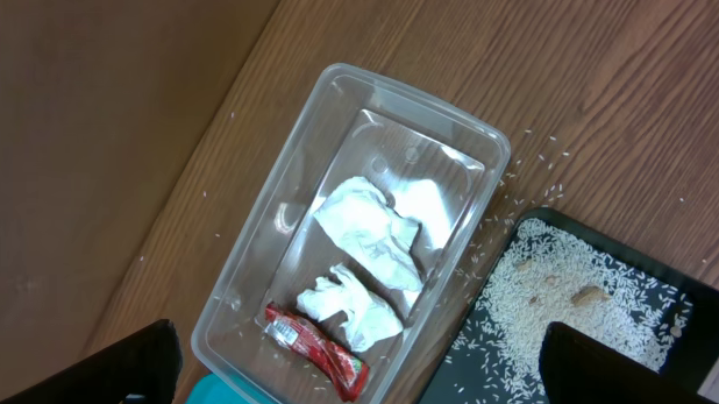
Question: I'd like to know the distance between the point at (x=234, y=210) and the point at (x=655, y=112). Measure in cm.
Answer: 47

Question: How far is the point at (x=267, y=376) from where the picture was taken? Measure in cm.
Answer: 45

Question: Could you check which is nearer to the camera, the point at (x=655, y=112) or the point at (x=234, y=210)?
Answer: point at (x=655, y=112)

